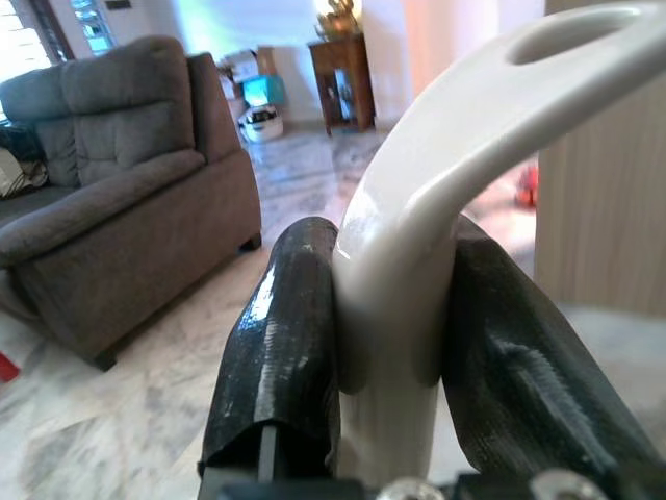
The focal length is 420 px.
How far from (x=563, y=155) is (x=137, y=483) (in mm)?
1280

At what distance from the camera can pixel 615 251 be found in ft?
3.45

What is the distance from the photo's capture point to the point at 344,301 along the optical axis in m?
0.07

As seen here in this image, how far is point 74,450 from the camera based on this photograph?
1127 millimetres

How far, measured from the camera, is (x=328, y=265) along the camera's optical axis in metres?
0.08

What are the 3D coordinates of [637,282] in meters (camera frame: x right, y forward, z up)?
(0.767, 1.062, -0.101)

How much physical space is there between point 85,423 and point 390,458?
4.635 feet

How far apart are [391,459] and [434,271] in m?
0.05

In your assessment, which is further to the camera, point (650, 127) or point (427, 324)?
point (650, 127)

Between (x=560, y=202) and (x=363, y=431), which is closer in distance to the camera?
(x=363, y=431)

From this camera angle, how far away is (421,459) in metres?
0.10

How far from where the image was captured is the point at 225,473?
0.266ft

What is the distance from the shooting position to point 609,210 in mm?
1010

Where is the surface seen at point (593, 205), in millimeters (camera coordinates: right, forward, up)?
(631, 1022, 90)

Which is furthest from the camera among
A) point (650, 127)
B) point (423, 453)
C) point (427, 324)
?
point (650, 127)

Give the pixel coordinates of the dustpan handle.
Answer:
(458, 135)

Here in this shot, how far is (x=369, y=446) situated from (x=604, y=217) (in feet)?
3.75

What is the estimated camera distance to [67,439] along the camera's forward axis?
3.839 ft
